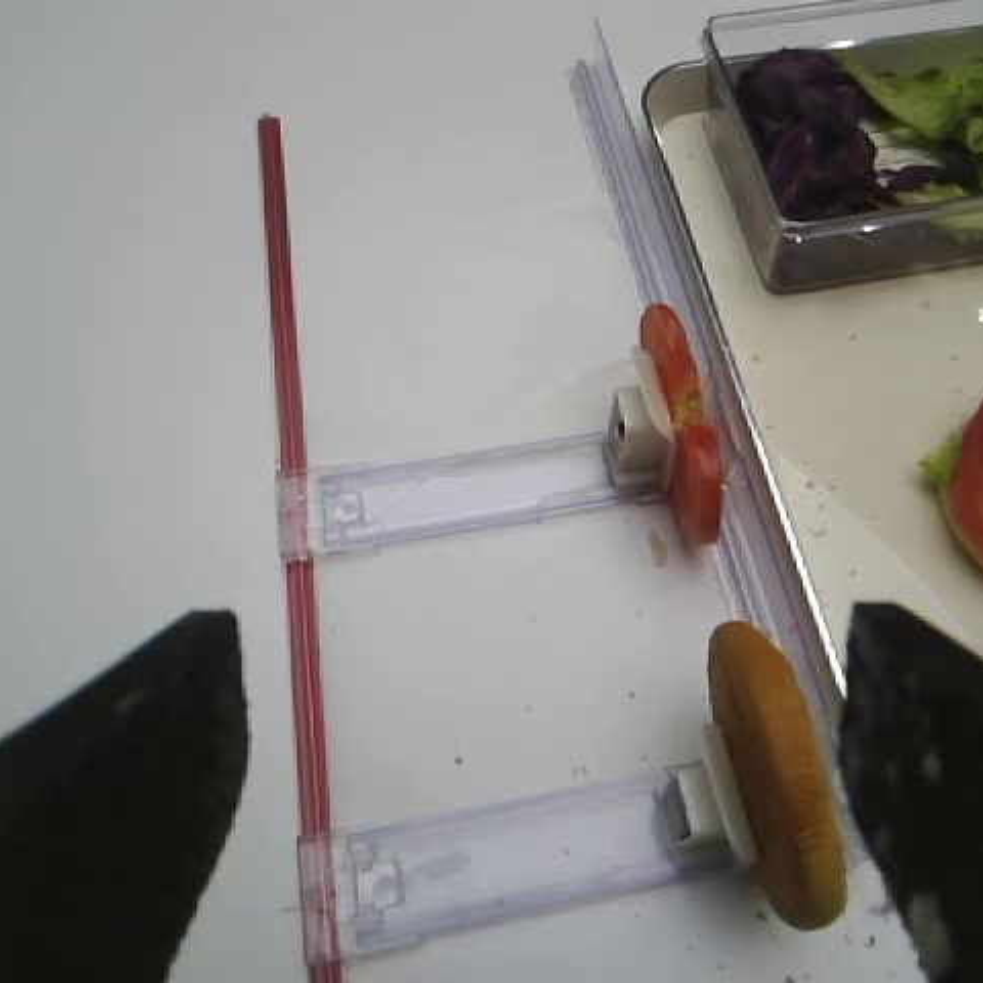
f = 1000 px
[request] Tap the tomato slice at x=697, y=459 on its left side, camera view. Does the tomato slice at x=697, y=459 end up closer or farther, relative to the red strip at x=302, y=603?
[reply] Farther.
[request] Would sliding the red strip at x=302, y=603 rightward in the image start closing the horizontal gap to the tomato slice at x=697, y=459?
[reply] Yes.
